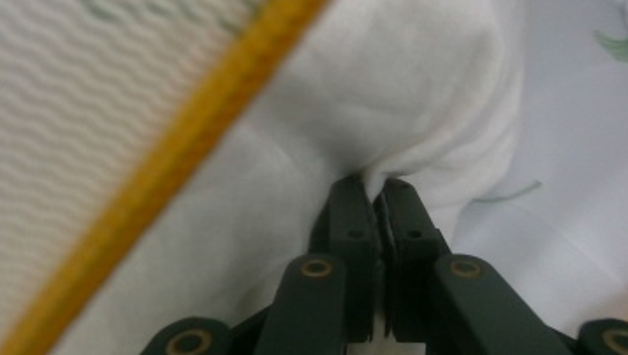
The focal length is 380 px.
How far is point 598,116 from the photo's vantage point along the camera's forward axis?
153 mm

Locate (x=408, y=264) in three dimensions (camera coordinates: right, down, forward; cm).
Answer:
(1.9, 1.7, 7.5)

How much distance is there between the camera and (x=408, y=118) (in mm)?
104

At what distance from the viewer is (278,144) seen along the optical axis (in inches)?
3.89

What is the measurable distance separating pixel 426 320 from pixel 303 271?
0.028 meters

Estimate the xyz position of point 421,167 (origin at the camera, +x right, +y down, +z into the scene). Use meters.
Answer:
(0.032, -0.003, 0.112)

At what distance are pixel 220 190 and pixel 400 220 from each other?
0.044 meters

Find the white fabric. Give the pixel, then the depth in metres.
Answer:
[417,86], 0.100 metres

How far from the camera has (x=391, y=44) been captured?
9.5 cm

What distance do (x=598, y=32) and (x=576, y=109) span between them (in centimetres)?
6.2

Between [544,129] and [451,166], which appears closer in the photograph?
[451,166]

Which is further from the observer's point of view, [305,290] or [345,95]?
[345,95]

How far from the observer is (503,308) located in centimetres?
5.9

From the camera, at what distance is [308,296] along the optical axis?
6.4 cm

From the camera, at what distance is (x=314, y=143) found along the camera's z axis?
0.103 metres

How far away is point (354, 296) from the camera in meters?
0.077
